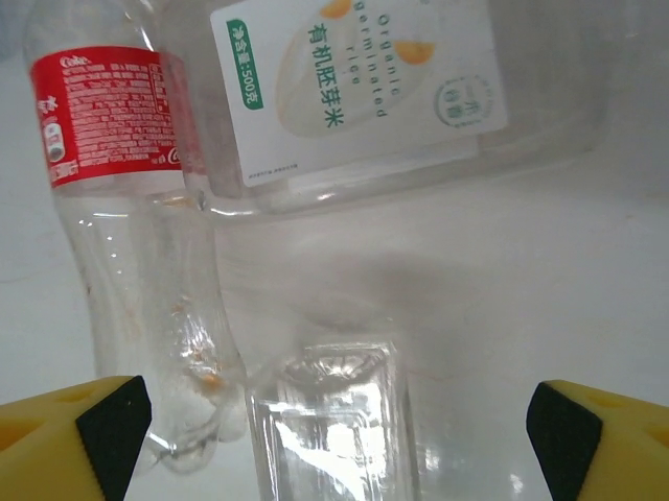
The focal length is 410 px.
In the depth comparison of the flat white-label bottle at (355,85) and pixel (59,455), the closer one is pixel (59,455).
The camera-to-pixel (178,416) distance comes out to 7.0 in.
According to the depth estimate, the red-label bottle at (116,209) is 5.8 in from the camera.
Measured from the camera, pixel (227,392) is 8.2 in away.
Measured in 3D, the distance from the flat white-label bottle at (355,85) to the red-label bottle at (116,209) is 3.7 in.
